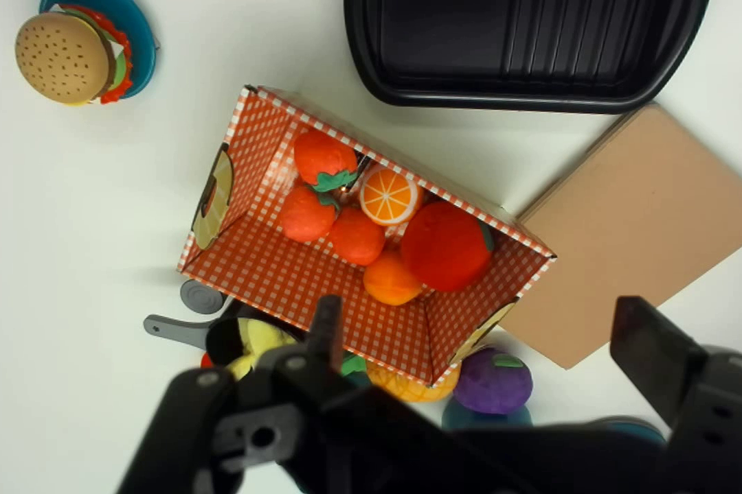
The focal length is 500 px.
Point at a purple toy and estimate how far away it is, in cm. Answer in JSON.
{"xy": [493, 388], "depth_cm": 53.1}
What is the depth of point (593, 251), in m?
0.48
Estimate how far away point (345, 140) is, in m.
0.36
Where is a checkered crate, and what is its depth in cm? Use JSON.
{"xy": [273, 272], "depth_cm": 47.4}
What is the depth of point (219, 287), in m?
0.44
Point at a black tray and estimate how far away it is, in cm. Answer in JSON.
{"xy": [551, 55], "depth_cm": 41.0}
